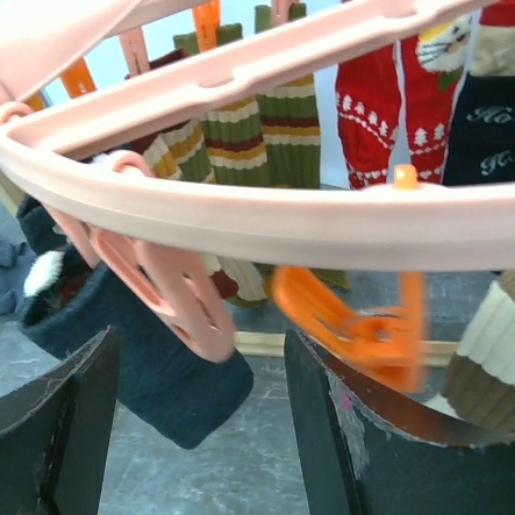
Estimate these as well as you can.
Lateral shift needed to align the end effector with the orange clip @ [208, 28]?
4 millimeters right
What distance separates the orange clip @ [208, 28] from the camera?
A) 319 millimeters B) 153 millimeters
A
